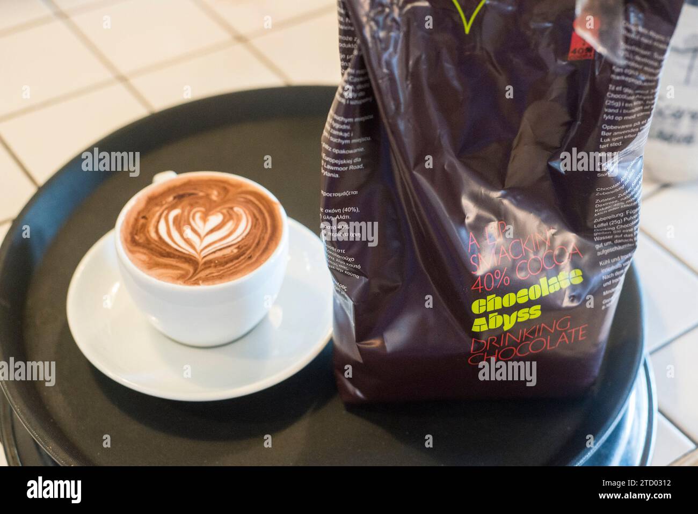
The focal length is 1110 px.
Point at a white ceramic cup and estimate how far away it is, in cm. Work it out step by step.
Pixel: (205, 301)
Edges: (123, 281), (275, 295)
Size in pixels = sqrt((275 - 123)**2 + (295 - 281)**2) = 153 px
Actual size ~ 8.8 cm
Depth = focal length * actual size / size in pixels = 1110 * 8.8 / 153 = 63.8 cm
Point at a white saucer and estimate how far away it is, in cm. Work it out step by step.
Pixel: (207, 366)
Edges: (73, 334), (331, 324)
Size in pixels = sqrt((331 - 73)**2 + (334 - 324)**2) = 258 px
Actual size ~ 15.4 cm
Depth = focal length * actual size / size in pixels = 1110 * 15.4 / 258 = 66.3 cm
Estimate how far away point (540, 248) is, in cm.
59.4
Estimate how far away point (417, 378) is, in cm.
62.9
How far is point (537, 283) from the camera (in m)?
0.597
